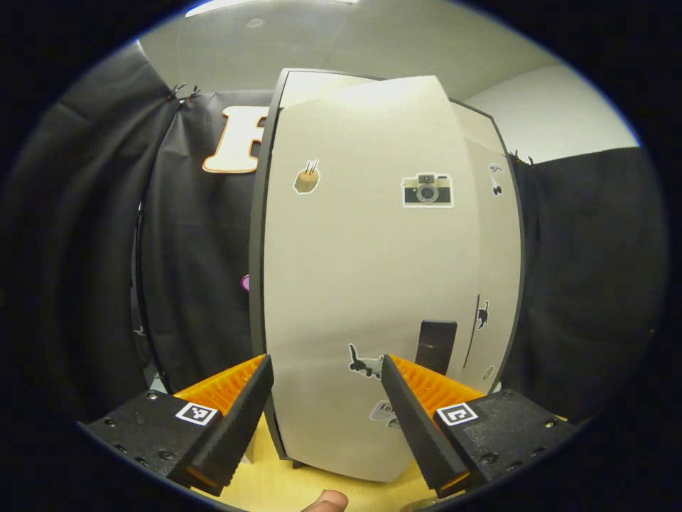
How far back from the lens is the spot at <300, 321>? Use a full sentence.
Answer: Seen from the camera, the spot at <300, 321> lies at a depth of 10.3 in.
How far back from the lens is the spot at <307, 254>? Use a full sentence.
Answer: Seen from the camera, the spot at <307, 254> lies at a depth of 10.3 in.
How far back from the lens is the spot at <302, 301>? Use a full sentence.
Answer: Seen from the camera, the spot at <302, 301> lies at a depth of 10.3 in.
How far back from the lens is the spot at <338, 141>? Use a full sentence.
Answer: Seen from the camera, the spot at <338, 141> lies at a depth of 10.1 in.
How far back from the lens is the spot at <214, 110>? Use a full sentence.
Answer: Seen from the camera, the spot at <214, 110> lies at a depth of 21.2 in.
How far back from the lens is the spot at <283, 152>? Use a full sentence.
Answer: Seen from the camera, the spot at <283, 152> lies at a depth of 11.0 in.
